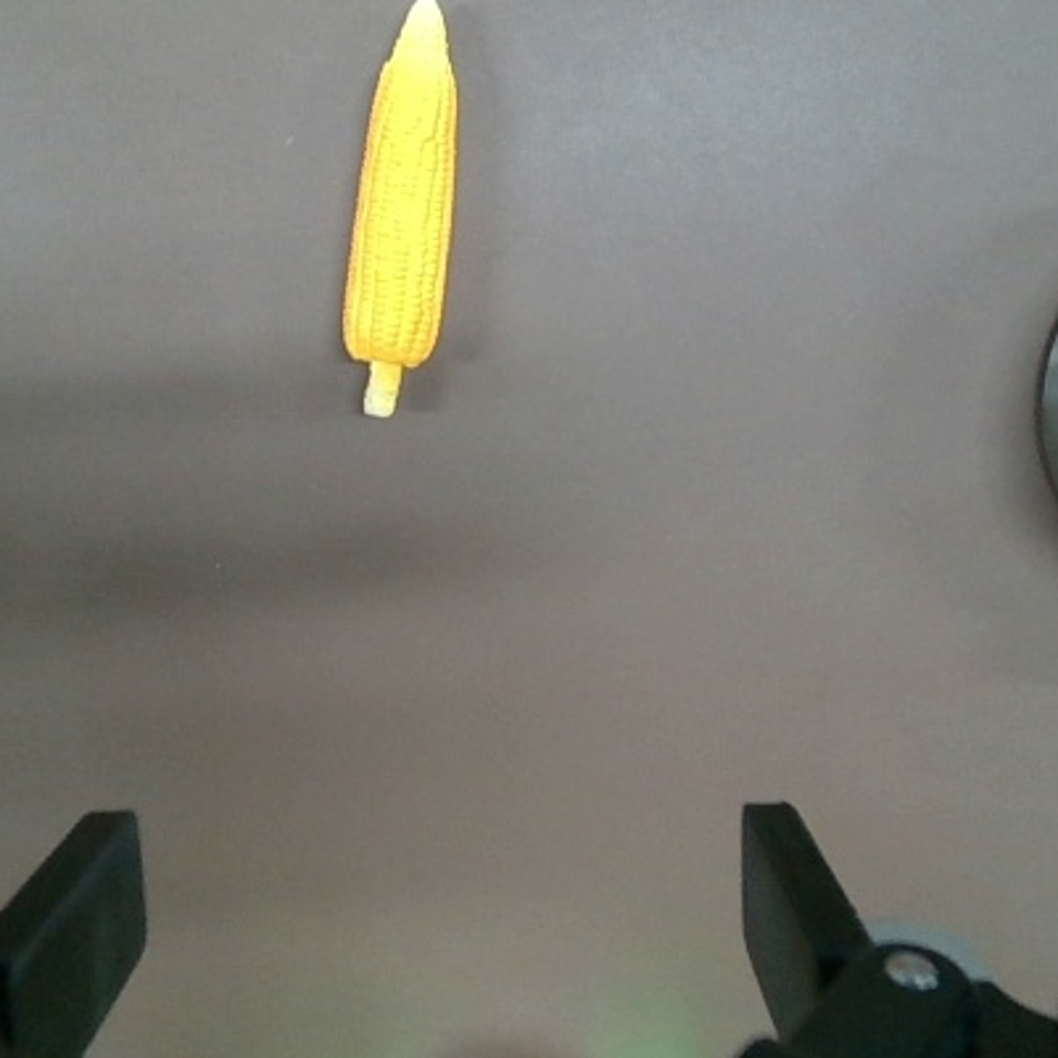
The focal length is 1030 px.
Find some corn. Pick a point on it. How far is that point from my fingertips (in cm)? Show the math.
Where the fingertips would meet: at (445, 819), depth ~ 16.4 cm
Corn: at (404, 217), depth ~ 49.5 cm
Forward = object depth - fingertip depth = 49.5 - 16.4 = 33.1 cm
Right of the fingertips ~ -4.2 cm
Down from the fingertips ~ -17.1 cm
Distance = sqrt(forward**2 + right**2 + down**2) = sqrt(33.1**2 + (-4.2)**2 + (-17.1)**2) = 37.5 cm
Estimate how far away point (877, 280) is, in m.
0.545
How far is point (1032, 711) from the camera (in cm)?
59.9
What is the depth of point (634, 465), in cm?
57.0
